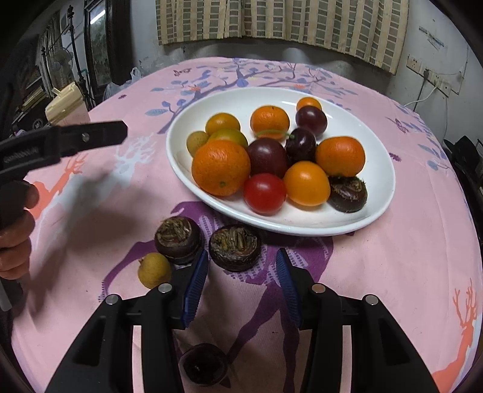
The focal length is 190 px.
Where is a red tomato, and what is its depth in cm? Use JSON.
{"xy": [264, 191], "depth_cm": 13.0}
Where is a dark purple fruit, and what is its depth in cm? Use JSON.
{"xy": [309, 118], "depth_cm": 19.5}
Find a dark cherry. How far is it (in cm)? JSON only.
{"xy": [301, 145], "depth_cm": 14.0}
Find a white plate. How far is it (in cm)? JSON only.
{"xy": [322, 220], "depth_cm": 14.1}
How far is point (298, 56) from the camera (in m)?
0.726
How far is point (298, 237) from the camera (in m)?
0.142
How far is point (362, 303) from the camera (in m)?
0.064
